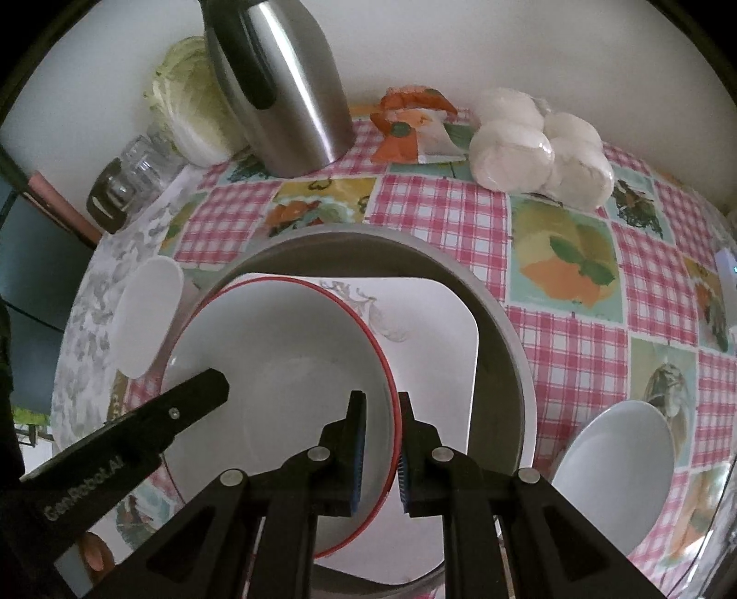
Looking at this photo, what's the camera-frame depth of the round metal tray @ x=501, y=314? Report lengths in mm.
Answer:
135
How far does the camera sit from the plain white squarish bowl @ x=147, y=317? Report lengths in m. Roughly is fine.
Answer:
0.21
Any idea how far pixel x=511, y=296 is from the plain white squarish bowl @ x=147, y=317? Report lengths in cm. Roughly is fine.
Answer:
33
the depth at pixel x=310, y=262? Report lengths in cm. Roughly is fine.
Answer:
18
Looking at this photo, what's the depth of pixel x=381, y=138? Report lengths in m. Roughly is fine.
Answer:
0.29
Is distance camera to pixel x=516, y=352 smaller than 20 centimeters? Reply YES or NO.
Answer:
YES
